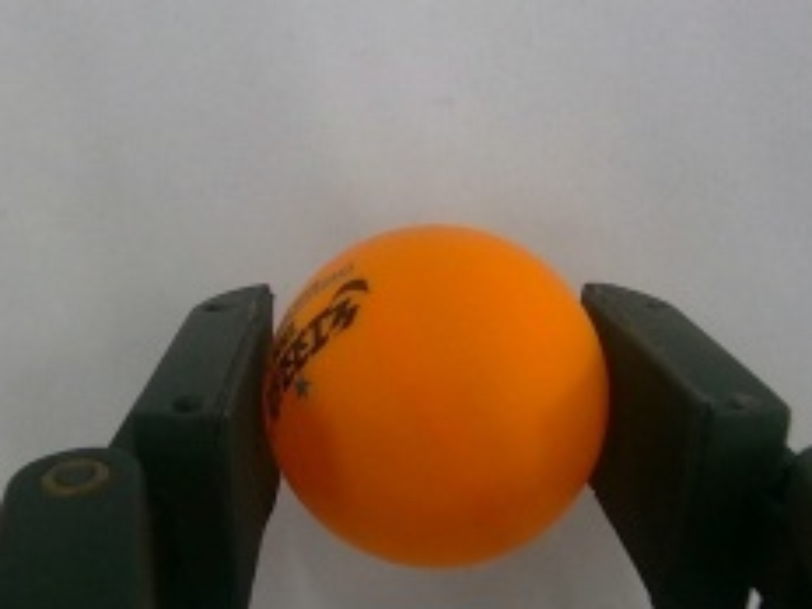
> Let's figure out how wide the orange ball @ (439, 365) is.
roughly 3.8 cm
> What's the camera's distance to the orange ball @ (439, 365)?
About 7.8 cm.
